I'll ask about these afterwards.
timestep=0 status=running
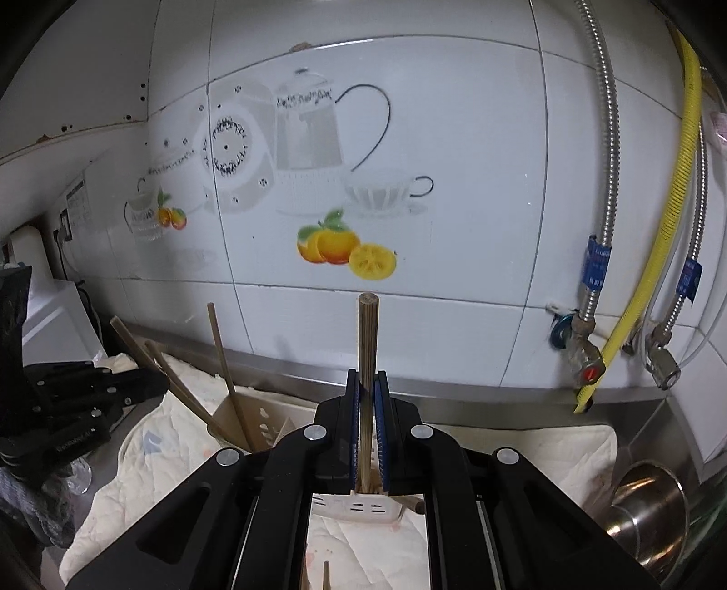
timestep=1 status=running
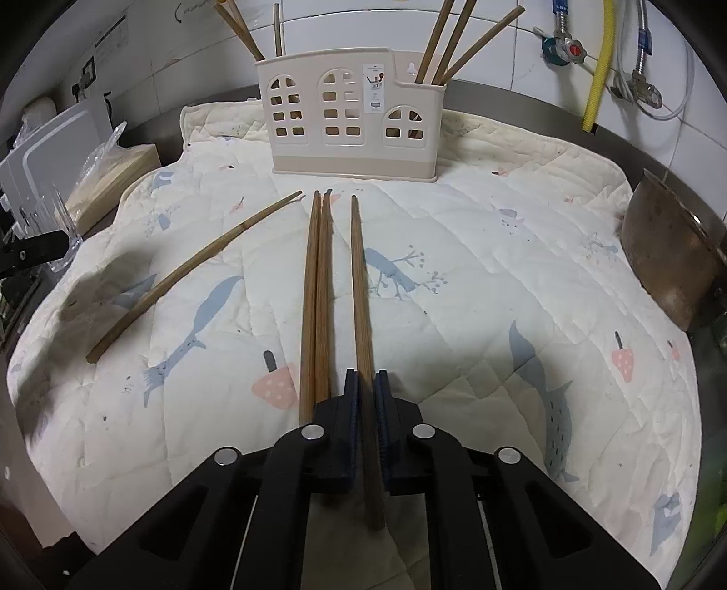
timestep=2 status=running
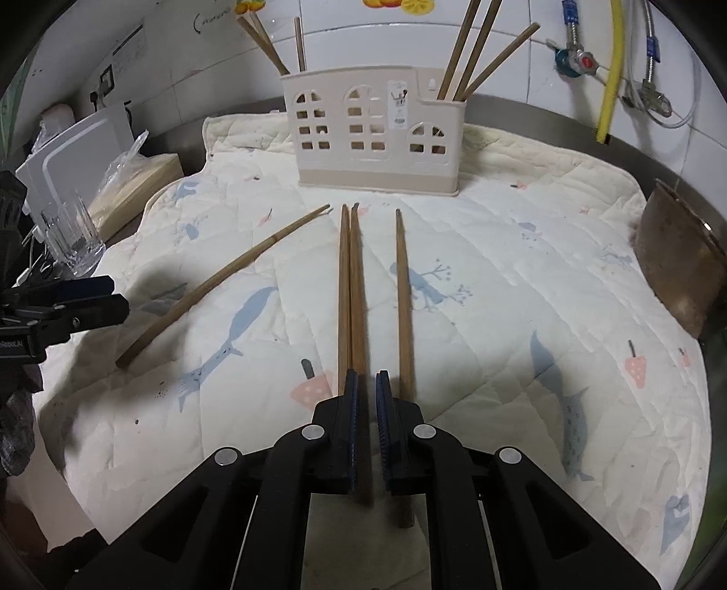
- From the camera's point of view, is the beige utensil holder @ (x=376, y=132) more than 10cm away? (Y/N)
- Y.
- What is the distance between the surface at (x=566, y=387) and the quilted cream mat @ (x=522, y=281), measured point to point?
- About 8.9cm.
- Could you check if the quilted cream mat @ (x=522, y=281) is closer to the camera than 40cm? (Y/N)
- Y.
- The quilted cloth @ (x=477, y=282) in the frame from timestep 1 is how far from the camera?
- About 17.1cm.
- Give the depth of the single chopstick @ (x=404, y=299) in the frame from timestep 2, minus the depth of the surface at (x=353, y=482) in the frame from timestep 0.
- 10.6cm.
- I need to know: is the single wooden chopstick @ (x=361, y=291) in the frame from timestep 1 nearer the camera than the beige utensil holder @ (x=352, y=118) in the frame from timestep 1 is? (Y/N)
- Y.
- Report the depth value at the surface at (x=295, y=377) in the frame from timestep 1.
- About 13.1cm.
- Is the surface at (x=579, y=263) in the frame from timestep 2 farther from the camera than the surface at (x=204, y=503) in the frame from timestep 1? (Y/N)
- Y.
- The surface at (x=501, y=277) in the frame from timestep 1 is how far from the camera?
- About 17.4cm.
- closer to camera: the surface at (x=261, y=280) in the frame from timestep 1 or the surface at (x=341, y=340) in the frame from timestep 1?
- The surface at (x=341, y=340) in the frame from timestep 1.
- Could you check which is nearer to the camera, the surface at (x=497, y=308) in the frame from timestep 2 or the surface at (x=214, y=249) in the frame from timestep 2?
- The surface at (x=497, y=308) in the frame from timestep 2.
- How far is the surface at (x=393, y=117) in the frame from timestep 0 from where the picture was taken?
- About 19.2cm.
